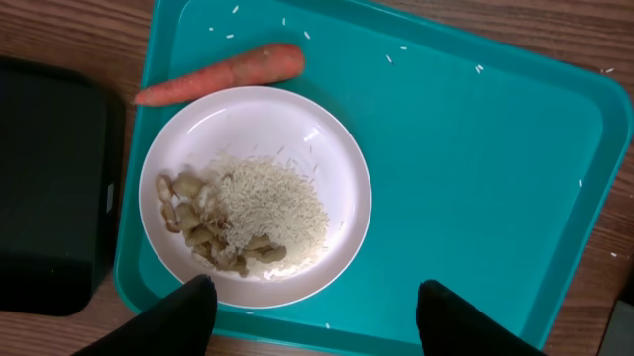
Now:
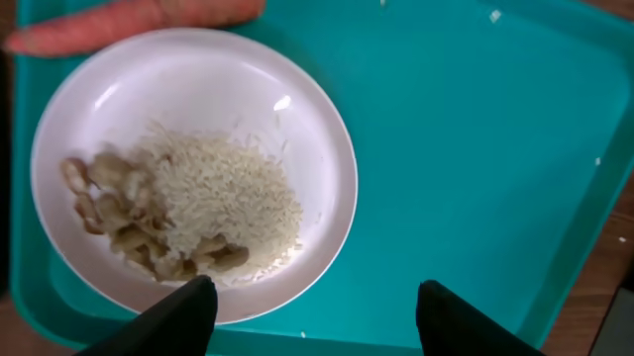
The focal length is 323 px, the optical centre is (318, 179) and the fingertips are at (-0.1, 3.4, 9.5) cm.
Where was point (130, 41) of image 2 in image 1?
[210, 94]
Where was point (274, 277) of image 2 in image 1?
[305, 273]
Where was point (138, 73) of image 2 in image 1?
[213, 116]
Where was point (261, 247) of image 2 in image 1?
[295, 247]
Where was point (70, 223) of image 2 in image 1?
[158, 224]
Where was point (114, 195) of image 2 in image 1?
[189, 203]
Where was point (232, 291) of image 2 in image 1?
[270, 283]
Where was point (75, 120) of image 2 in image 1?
[168, 148]
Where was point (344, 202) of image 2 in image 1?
[360, 212]
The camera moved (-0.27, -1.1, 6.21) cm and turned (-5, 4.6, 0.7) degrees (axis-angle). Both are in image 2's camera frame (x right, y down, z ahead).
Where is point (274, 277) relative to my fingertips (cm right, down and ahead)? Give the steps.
Same point in image 1: (305, 273)
Lens distortion: small
With the camera's turn undone = (305, 273) rotated by (5, -4.6, -0.7) degrees = (280, 244)
Shift in y = 244 − 277 = -33 px
Pixels from centre = 244 − 179 = 65 px
Depth = (focal length × move down − pixels from centre × move ahead) ÷ shift = (323 × (-1.1) − 65 × 6.21) ÷ (-33) = (-355.3 − 403.65) ÷ (-33) = -758.95 ÷ (-33) = 23.0 cm
Right of the camera = (x − centre x) × depth ÷ focal length = (274 − 318) × 23.0 ÷ 323 = -3.1 cm
Down from the camera = (y − centre y) × depth ÷ focal length = (277 − 179) × 23.0 ÷ 323 = 7.0 cm
From the fingertips = (right, down, depth) − fingertips = (-3.1, 7.0, 23.0) − (-0.1, 3.4, 9.5) = (-3.0, 3.6, 13.5) cm
Between the fingers? no
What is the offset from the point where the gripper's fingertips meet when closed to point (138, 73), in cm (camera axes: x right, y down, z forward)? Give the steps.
Same point in image 1: (213, 116)
Lens distortion: small
With the camera's turn undone = (213, 116) rotated by (5, -4.6, -0.7) degrees = (180, 85)
Shift in x = 180 − 138 = 42 px
Pixels from centre = 180 − 318 = -138 px
Depth = (focal length × move right − pixels from centre × move ahead) ÷ shift = (323 × (-0.27) − (-138) × 6.21) ÷ 42 = (-87.21 − (-856.98)) ÷ 42 = 769.77 ÷ 42 = 18.3 cm
Right of the camera = (x − centre x) × depth ÷ focal length = (138 − 318) × 18.3 ÷ 323 = -10.2 cm
Down from the camera = (y − centre y) × depth ÷ focal length = (73 − 179) × 18.3 ÷ 323 = -6.0 cm
From the fingertips = (right, down, depth) − fingertips = (-10.2, -6.0, 18.3) − (-0.1, 3.4, 9.5) = (-10.1, -9.4, 8.8) cm
Between the fingers? no
